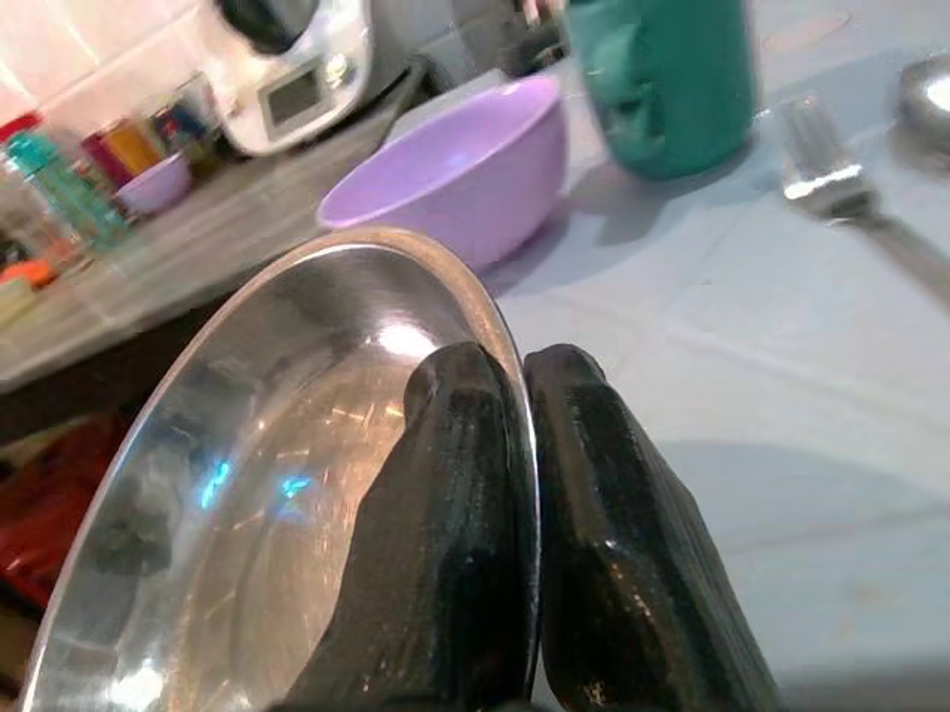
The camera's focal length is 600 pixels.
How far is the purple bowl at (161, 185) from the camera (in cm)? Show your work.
Physical span ≈ 11.8 cm
Edges: (128, 206), (189, 169)
Span in the image = √((189 − 128)² + (206 − 169)²) = 71 px
Distance = focal length × physical span ÷ span in the image = 600 × 11.8 ÷ 71 = 99.7 cm
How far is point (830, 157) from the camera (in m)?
0.234
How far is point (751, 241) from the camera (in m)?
0.217
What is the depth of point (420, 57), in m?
1.021
